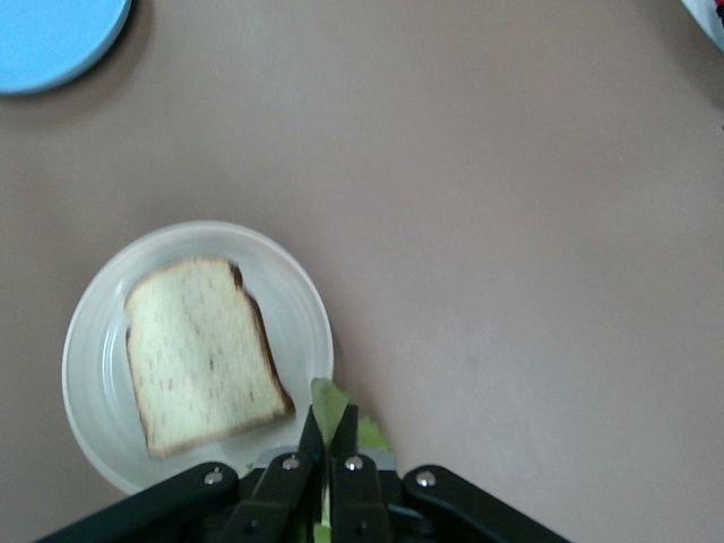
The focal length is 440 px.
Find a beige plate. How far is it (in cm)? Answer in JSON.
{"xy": [306, 328], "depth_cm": 32.2}
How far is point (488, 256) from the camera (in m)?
0.339
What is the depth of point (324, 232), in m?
0.347
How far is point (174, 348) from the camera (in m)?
0.322
